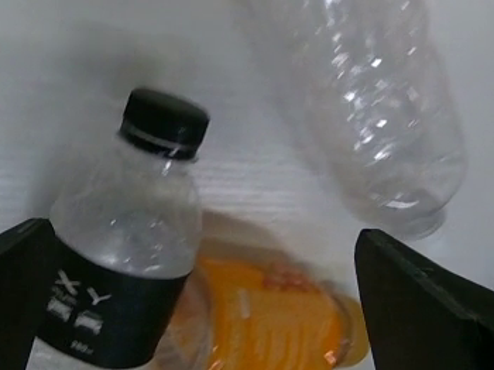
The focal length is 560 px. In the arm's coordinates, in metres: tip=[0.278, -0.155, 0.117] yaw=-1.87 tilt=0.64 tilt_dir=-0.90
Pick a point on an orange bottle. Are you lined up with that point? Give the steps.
Orange bottle: pixel (257, 332)
Spot straight below the gripper: (142, 158)
Gap right in the image ≈ 0.043 m
Gap up in the image ≈ -0.079 m
Image right, in the arm's axes = (cos(yaw), sin(yaw)) = (cos(-1.87), sin(-1.87)) = (-0.295, -0.956)
Image up, in the arm's axes = (-sin(yaw), cos(yaw)) = (0.956, -0.295)
Move = gap right · image right + gap up · image up = 0.043 · (-0.295, -0.956) + (-0.079) · (0.956, -0.295) = (-0.088, -0.018) m
Goal = tip + move = (0.278, -0.155) + (-0.088, -0.018) = (0.190, -0.173) m
Distance to move = √((-0.088)² + (-0.018)²) = 0.090 m
Lined up (within 0.02 m)? 0.090 ≥ 0.02, so no
